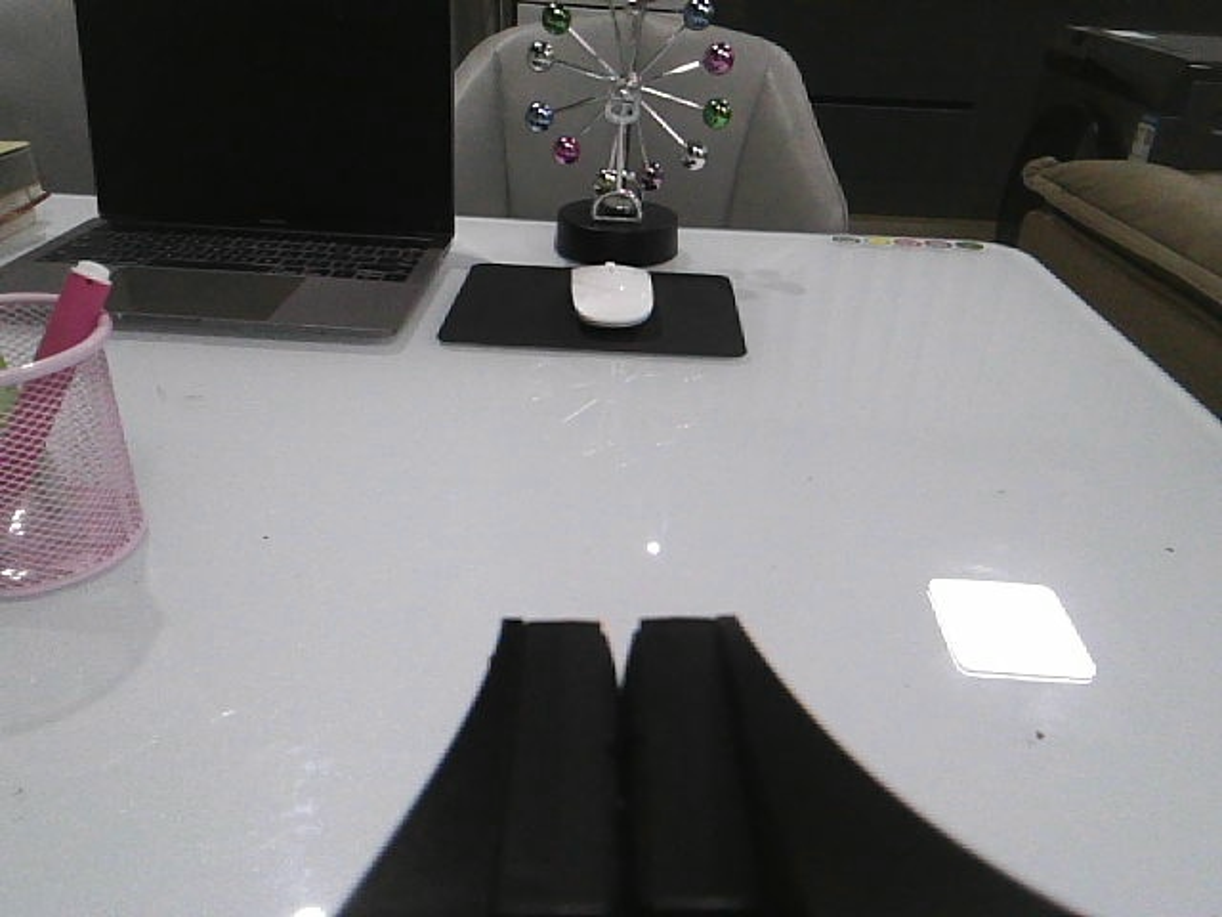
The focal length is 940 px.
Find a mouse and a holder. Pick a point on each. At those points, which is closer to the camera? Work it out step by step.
Mouse: at (613, 295), depth ≈ 65.2 cm
Holder: at (69, 501), depth ≈ 38.2 cm
Compare the depths: 38.2 < 65.2
Answer: holder
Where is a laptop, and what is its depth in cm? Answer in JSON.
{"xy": [273, 134], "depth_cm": 77.2}
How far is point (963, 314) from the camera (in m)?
0.711
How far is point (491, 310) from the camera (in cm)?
67.4
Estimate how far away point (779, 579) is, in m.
0.415
